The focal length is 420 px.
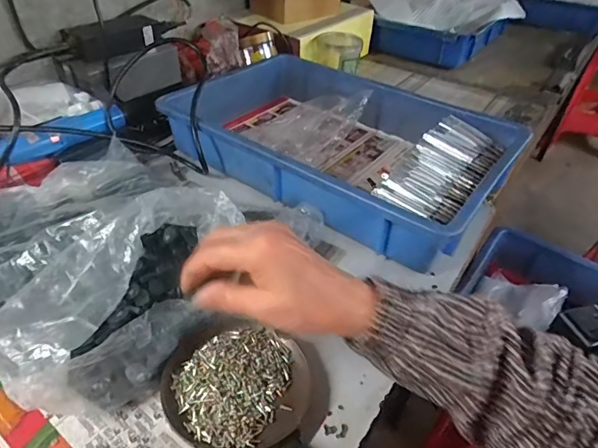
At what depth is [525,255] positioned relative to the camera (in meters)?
0.665

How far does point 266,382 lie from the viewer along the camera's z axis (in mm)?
338

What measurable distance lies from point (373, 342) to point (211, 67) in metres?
0.603

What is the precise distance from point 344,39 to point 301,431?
712mm

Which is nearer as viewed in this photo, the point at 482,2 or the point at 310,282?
the point at 310,282

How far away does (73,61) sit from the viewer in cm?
63.2

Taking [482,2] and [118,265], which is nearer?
[118,265]

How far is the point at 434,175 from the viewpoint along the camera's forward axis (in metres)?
0.525

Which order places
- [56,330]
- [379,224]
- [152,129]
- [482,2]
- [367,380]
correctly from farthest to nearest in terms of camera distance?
[482,2] > [152,129] > [379,224] > [367,380] > [56,330]

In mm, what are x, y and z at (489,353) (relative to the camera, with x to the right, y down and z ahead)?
(129, 88, 286)

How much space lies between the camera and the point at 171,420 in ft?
0.998

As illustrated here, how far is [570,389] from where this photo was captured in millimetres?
287

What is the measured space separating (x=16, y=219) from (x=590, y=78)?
8.784ft

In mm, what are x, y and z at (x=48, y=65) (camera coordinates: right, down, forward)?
(-369, -233, 622)

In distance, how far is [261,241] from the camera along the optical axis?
0.265 m

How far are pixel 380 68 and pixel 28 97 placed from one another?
0.714 m

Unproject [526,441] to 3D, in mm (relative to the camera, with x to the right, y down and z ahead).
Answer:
(157, 150, 290)

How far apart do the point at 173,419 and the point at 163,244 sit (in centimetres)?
19.6

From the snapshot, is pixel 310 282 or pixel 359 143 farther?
pixel 359 143

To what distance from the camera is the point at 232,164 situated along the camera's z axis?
561 millimetres

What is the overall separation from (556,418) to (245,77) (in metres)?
0.628

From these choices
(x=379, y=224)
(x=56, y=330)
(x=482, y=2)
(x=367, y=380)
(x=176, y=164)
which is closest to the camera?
(x=56, y=330)

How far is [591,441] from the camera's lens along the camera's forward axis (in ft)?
0.903
